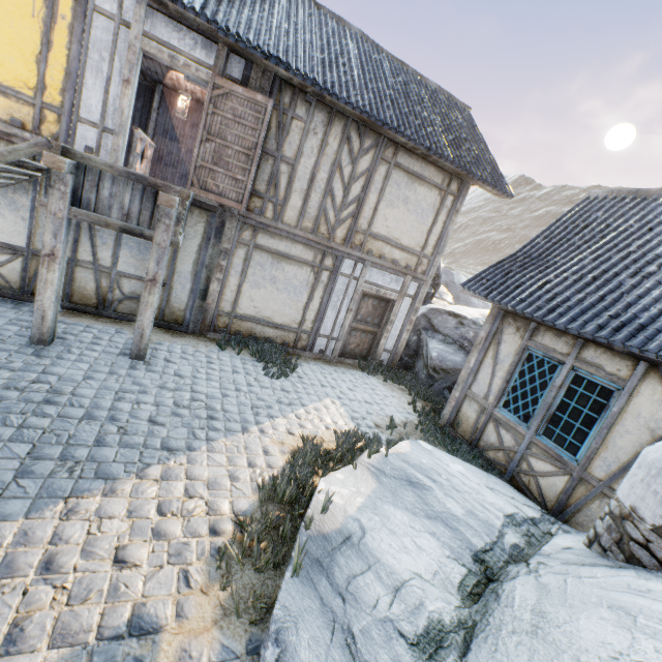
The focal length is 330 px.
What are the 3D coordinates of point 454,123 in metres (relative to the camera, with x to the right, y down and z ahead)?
(3.61, -6.06, 9.66)

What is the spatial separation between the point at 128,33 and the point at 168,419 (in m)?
6.71

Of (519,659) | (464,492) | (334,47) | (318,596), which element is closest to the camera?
(519,659)

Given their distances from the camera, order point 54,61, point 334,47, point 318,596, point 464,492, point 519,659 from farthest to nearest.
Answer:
point 334,47 → point 54,61 → point 464,492 → point 318,596 → point 519,659

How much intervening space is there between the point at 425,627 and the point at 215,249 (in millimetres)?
7195

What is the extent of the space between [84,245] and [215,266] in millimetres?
2496

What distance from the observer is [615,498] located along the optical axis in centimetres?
359

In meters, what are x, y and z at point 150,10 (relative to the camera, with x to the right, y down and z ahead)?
(-3.18, -5.64, 5.83)

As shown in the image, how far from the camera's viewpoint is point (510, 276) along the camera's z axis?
262 inches

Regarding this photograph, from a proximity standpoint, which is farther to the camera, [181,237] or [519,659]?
[181,237]

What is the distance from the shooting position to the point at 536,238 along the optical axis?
7430 mm

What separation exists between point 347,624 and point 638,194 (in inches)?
355

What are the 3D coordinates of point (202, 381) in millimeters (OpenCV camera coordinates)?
(-2321, 904, 5965)

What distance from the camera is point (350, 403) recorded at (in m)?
7.15

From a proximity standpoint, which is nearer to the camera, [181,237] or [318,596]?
[318,596]

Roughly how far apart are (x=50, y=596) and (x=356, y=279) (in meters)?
7.76

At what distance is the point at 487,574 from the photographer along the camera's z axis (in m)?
3.33

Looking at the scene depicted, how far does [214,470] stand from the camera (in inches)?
159

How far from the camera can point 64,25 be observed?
5539 mm

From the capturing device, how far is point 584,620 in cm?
237

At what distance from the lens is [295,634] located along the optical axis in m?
2.30

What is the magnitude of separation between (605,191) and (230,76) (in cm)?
835
